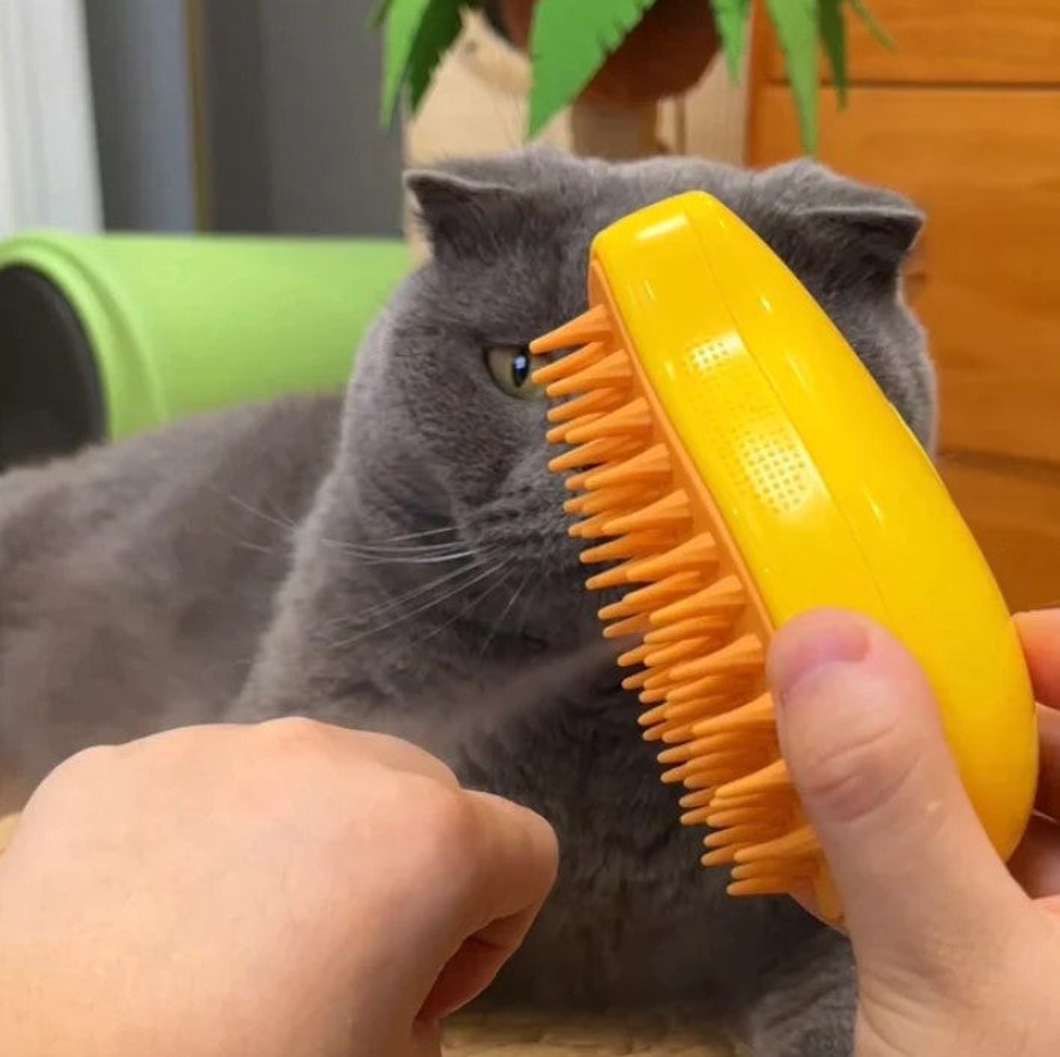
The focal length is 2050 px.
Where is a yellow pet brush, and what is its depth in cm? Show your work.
Position in the image: (764, 527)
Edges: (626, 222), (1003, 851)
Apparent size = √((1003 − 626)² + (851 − 222)²) = 733 px
True size ≈ 11.5 cm
Depth = focal length × true size / apparent size = 2050 × 11.5 / 733 = 32.2 cm
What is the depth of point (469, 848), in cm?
30.3
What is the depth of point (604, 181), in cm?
45.8
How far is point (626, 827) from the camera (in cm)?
43.4
